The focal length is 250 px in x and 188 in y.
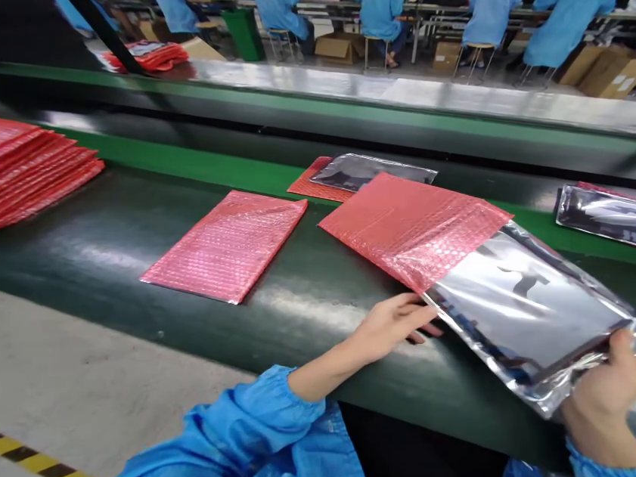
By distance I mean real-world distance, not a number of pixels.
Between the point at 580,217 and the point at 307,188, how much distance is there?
0.60m

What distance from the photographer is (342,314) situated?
15.68 inches

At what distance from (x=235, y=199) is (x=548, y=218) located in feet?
2.23

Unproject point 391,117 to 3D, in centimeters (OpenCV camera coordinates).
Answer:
(24.3, -53.8, 79.7)

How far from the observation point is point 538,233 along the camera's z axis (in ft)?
1.39

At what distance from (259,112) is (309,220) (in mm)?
703

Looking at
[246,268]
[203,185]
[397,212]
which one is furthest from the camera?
[203,185]

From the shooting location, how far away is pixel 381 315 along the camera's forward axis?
0.998ft

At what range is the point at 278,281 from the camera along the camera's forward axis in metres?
0.45

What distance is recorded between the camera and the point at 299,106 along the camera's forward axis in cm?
89.2

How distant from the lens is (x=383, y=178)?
1.578 ft

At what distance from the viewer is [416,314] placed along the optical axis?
0.880ft

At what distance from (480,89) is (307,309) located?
3.51 m

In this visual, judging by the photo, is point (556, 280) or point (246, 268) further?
point (246, 268)

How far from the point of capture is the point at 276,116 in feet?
2.95

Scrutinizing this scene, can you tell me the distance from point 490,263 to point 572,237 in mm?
304

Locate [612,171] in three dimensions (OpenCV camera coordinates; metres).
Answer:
(0.860, -0.261, 0.576)

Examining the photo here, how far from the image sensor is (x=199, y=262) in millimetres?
487

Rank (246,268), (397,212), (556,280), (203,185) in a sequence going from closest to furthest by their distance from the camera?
(556,280) < (397,212) < (246,268) < (203,185)

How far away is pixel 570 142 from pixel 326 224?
0.84 meters

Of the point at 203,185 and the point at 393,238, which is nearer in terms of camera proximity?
the point at 393,238

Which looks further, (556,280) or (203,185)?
(203,185)

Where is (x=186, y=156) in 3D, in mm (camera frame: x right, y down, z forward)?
(-354, -302, 774)
